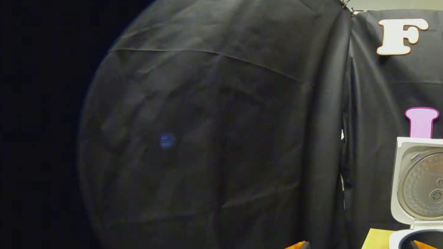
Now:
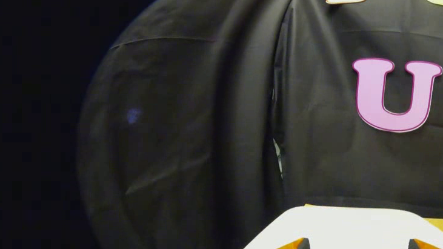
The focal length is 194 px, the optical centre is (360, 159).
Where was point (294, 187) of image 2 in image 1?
[360, 215]
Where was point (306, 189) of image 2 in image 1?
[370, 217]
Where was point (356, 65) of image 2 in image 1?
[408, 113]
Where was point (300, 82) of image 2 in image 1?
[366, 127]
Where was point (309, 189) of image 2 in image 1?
[372, 217]
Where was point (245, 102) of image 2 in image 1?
[323, 140]
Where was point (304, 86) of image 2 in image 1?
[369, 131]
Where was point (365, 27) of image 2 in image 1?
[412, 79]
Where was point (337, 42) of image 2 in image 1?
[390, 91]
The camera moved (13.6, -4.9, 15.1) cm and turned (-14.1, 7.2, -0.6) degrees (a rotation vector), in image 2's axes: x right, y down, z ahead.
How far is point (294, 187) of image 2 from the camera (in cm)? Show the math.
In image 1: (360, 215)
Lens distortion: too large to triangulate
Depth by eye ≈ 75.5 cm
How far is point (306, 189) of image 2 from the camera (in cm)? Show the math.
In image 1: (370, 217)
Lens distortion: too large to triangulate
Depth by eye ≈ 75.4 cm
